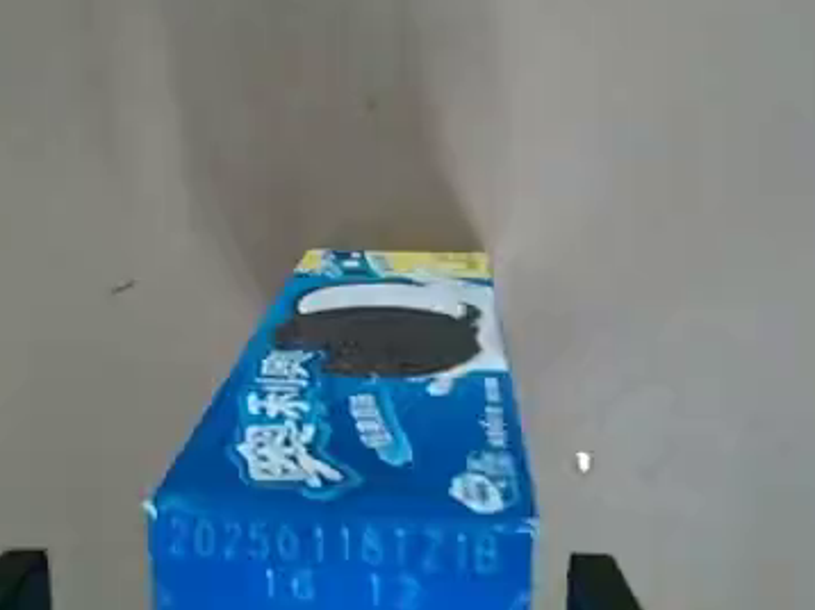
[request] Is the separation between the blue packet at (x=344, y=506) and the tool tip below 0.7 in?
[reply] No.
